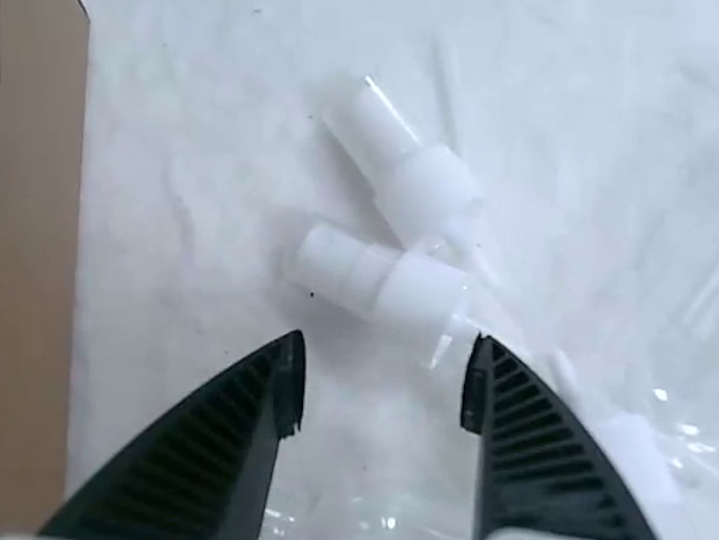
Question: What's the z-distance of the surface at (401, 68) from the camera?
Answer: 0.184 m

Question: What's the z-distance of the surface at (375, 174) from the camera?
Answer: 0.166 m

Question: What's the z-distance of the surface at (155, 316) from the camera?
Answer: 0.164 m

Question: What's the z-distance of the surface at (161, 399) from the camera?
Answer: 0.160 m

